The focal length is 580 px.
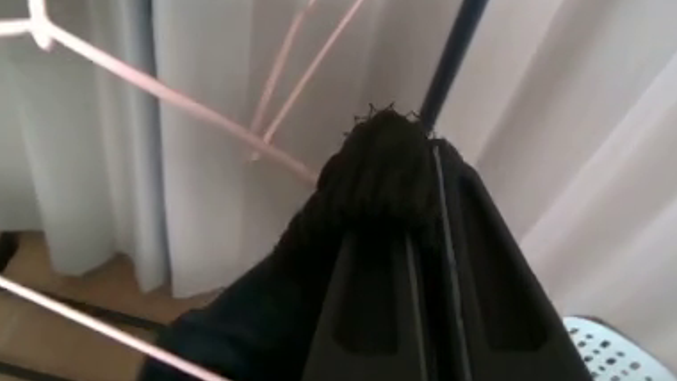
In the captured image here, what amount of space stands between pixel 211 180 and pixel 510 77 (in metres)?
0.546

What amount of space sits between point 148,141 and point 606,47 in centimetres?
70.3

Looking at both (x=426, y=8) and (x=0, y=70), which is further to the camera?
(x=0, y=70)

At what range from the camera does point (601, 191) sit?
2.843ft

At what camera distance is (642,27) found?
64.6 centimetres

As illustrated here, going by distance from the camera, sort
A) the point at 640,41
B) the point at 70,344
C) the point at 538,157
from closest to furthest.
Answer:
the point at 640,41 → the point at 538,157 → the point at 70,344

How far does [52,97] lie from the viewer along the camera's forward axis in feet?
2.902

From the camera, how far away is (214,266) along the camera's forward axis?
4.135 ft

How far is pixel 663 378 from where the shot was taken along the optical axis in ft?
3.738

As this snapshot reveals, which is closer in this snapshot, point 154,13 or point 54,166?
point 154,13

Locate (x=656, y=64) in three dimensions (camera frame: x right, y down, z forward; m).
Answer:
(0.387, -0.152, 0.674)

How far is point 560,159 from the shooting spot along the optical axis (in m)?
0.837

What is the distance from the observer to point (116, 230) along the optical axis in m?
1.174

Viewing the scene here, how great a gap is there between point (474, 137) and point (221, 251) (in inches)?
24.14

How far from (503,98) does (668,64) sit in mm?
204

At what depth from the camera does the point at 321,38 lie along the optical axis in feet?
2.515

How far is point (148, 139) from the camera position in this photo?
0.963m

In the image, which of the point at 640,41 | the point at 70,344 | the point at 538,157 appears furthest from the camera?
the point at 70,344

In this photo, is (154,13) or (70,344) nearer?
(154,13)

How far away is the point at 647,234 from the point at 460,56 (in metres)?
0.596

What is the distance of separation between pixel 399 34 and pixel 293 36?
0.150m

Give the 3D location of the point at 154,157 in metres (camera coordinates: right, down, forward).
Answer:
(-0.310, -0.055, 0.999)

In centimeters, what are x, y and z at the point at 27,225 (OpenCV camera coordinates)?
(-62.9, 7.2, 120.6)
